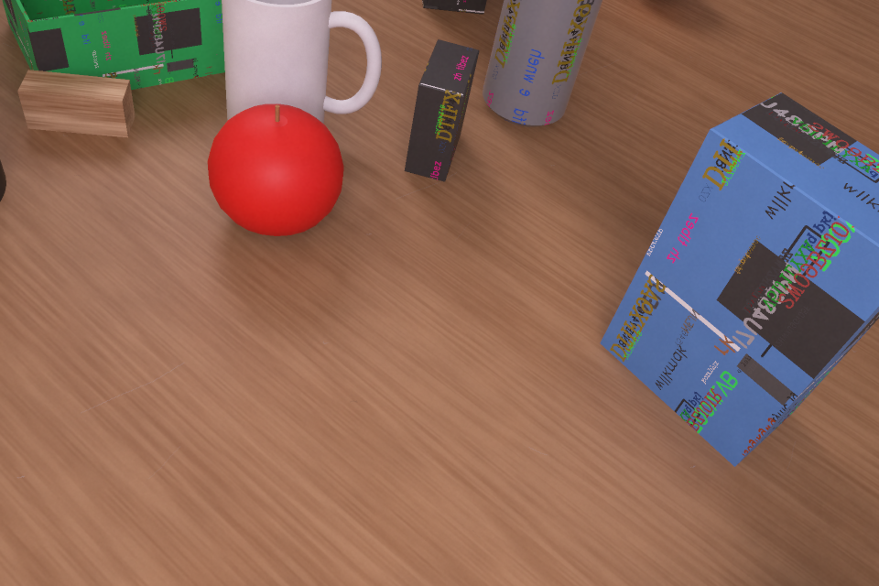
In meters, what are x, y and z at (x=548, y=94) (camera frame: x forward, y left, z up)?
(0.599, -0.083, 0.151)

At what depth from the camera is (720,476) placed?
437 mm

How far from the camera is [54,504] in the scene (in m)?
0.367

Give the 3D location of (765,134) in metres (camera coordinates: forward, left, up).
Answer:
(0.369, -0.153, 0.075)

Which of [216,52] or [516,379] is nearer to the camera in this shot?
[516,379]

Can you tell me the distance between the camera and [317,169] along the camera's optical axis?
1.507 feet

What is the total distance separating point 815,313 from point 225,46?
384 millimetres

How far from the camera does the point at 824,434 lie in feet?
1.539

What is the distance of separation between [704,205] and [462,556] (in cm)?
20.8

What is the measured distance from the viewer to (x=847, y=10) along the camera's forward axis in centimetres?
86.9

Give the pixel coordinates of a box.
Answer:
(440,109)

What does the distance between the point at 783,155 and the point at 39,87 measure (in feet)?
1.489

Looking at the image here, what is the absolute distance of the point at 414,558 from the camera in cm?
37.8

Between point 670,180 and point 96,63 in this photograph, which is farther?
point 670,180

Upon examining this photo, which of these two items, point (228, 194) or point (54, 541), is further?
point (228, 194)

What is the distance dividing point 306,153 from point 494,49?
216mm

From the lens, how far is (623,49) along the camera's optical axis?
73.2cm

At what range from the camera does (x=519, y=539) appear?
0.393m
